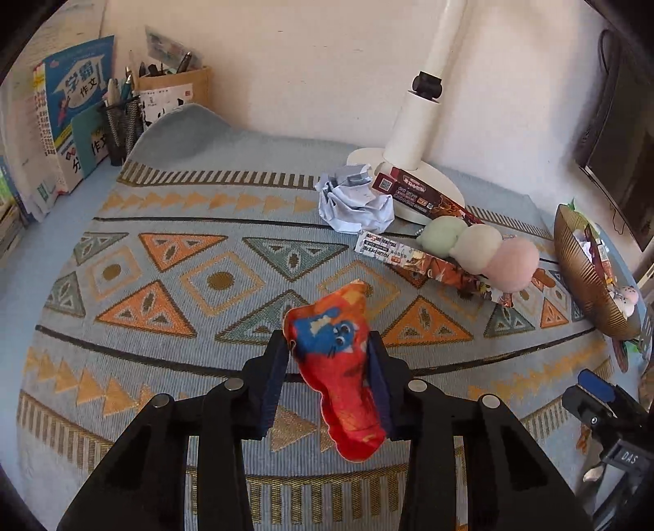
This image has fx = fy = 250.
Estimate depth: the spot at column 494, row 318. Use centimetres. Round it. 19 centimetres
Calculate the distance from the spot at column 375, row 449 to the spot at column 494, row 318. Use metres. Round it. 0.16 metres
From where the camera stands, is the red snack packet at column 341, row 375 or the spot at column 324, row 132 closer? the red snack packet at column 341, row 375
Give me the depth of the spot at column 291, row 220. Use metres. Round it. 0.22 metres
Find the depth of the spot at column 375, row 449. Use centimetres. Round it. 10 centimetres
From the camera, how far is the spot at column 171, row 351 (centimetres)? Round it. 13 centimetres
